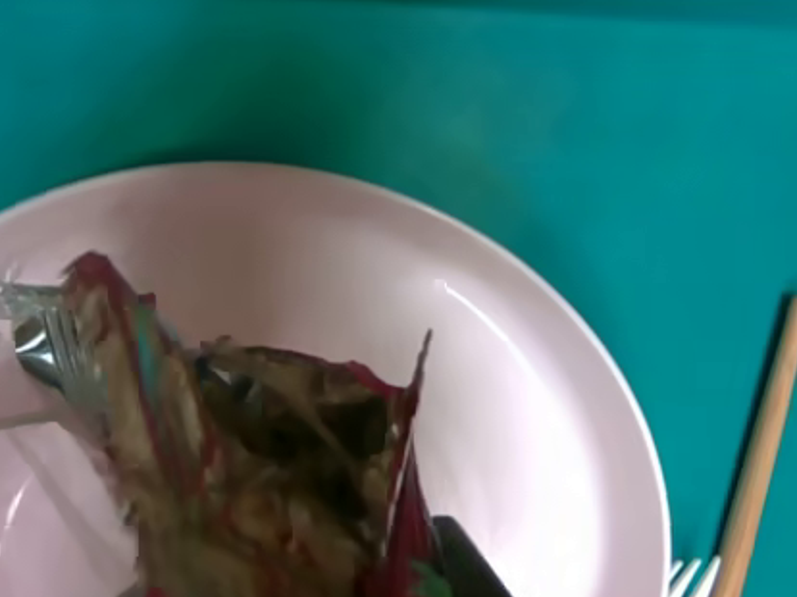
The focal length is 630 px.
Operator: With col = int(2 * x / width), which index would the plate at column 539, row 415 get, column 1 or column 0? Format: JSON
Robot: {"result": "column 1"}
Operator: Pushing the crumpled wrapper at column 253, row 474 rightward: does that bring it nearer the image centre? Format: JSON
Robot: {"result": "yes"}
